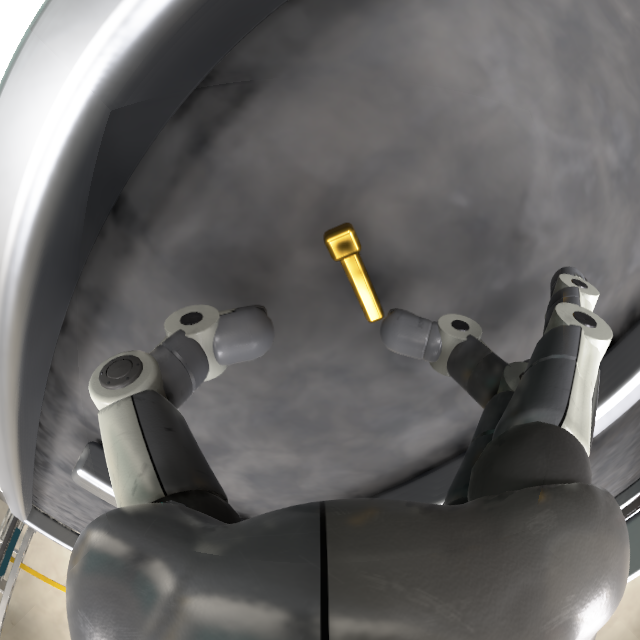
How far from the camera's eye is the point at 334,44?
97 mm

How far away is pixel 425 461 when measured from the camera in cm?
25.4

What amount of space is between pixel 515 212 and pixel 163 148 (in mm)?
182

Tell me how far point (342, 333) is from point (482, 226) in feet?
0.321

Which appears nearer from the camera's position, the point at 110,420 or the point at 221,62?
the point at 110,420

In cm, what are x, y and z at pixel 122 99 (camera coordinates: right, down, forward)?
(-6.0, -6.7, 6.4)

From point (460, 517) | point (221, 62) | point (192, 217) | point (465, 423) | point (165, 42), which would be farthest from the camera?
point (465, 423)

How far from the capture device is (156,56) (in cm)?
5.8

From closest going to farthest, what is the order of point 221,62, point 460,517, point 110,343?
point 460,517 < point 221,62 < point 110,343

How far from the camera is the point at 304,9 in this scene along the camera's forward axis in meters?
0.086

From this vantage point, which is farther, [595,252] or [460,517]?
[595,252]

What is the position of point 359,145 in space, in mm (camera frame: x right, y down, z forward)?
(18, -78, 123)

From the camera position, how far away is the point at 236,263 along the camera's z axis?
0.503 ft

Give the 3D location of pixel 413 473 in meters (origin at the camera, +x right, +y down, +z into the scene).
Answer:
(0.090, 0.148, 0.265)

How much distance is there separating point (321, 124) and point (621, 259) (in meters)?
0.222

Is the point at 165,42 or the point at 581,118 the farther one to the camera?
the point at 581,118

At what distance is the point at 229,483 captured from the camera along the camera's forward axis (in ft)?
0.906

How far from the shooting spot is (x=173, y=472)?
0.064 metres

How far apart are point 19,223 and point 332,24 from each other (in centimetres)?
14.8

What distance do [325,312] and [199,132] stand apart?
0.373ft

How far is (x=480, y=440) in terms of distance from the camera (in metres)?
0.080

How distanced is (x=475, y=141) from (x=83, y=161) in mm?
163

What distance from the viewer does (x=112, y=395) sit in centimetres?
8.3
